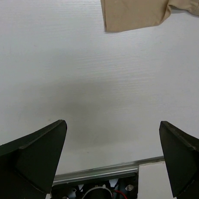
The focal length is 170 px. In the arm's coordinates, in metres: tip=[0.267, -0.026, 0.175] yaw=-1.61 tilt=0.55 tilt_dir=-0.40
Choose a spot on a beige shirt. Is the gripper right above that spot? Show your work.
Beige shirt: pixel (134, 13)
Where the gripper would land: (96, 81)
Error right in the image ≈ 0.065 m
Error up in the image ≈ 0.109 m
Image right, in the arm's axes = (cos(yaw), sin(yaw)) = (cos(-1.61), sin(-1.61)) = (-0.039, -0.999)
Image up, in the arm's axes = (-sin(yaw), cos(yaw)) = (0.999, -0.039)
Move = error right × image right + error up × image up = 0.065 × (-0.039, -0.999) + 0.109 × (0.999, -0.039) = (0.106, -0.069) m
Target = tip + move = (0.267, -0.026) + (0.106, -0.069) = (0.373, -0.095) m
Distance to move = √(0.106² + (-0.069)²) = 0.126 m
Lined up (within 0.02 m)? 0.126 ≥ 0.02, so no
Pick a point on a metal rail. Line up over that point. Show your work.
Metal rail: pixel (112, 166)
Where the gripper would land: (96, 81)
Error right in the image ≈ 0.028 m
Error up in the image ≈ -0.199 m
Image right, in the arm's axes = (cos(yaw), sin(yaw)) = (cos(-1.61), sin(-1.61)) = (-0.039, -0.999)
Image up, in the arm's axes = (-sin(yaw), cos(yaw)) = (0.999, -0.039)
Move = error right × image right + error up × image up = 0.028 × (-0.039, -0.999) + (-0.199) × (0.999, -0.039) = (-0.200, -0.020) m
Target = tip + move = (0.267, -0.026) + (-0.200, -0.020) = (0.067, -0.046) m
Distance to move = √((-0.200)² + (-0.020)²) = 0.201 m
Already lined up (within 0.02 m)? 0.201 ≥ 0.02, so no
